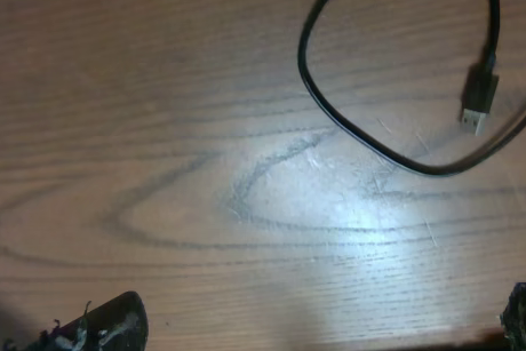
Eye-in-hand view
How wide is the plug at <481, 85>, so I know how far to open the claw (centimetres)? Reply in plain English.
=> Around 1.6 cm, I'd say.
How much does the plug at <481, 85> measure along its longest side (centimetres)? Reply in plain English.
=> I'd say 3.6 cm.
